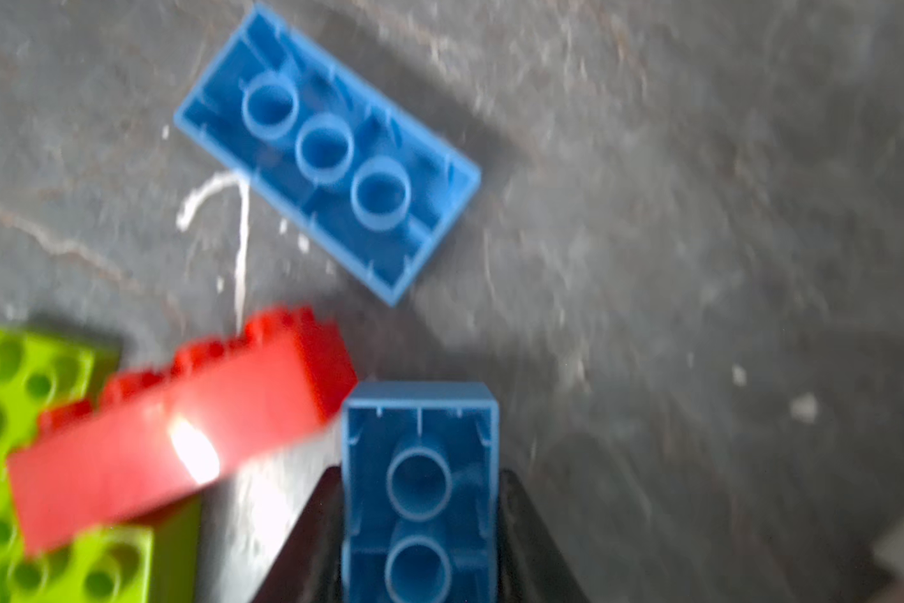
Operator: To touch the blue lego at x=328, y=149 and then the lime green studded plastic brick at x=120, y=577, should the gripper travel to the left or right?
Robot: Left.
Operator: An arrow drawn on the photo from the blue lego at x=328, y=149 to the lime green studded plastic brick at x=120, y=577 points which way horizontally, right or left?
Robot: Left.
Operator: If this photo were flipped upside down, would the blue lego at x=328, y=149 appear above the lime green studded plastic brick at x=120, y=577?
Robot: No.
